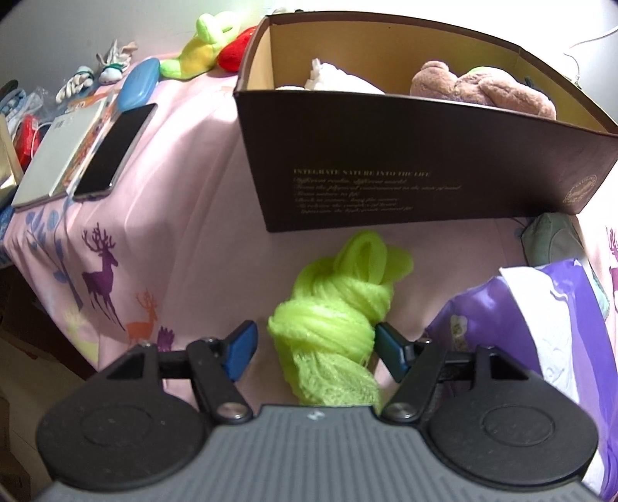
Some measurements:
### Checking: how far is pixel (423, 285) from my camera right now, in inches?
Approx. 7.1in.

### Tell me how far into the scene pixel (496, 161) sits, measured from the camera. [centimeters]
Approx. 14.3cm.

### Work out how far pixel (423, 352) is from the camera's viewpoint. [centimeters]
Approx. 9.0cm.

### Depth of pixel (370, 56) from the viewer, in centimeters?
Approx. 26.4cm.

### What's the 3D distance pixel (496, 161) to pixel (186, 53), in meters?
Approx. 0.497m.

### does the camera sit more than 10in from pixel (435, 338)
No.

